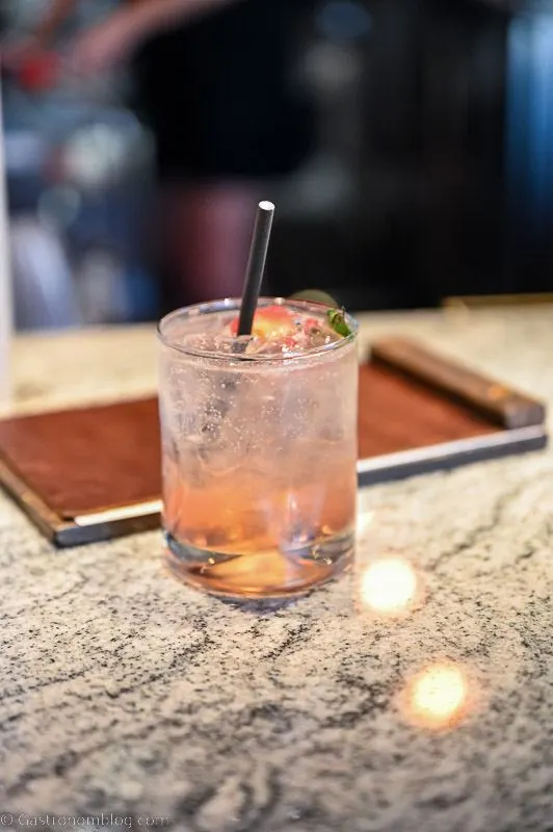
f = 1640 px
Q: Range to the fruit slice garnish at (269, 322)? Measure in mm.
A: 693 millimetres
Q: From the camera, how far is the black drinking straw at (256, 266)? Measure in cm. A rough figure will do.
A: 66 centimetres
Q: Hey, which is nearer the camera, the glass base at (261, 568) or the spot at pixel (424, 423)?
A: the glass base at (261, 568)
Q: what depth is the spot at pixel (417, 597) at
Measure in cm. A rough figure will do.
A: 68 centimetres
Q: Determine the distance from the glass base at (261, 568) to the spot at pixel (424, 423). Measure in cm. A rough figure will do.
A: 19 centimetres
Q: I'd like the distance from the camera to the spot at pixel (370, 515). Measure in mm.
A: 757 millimetres
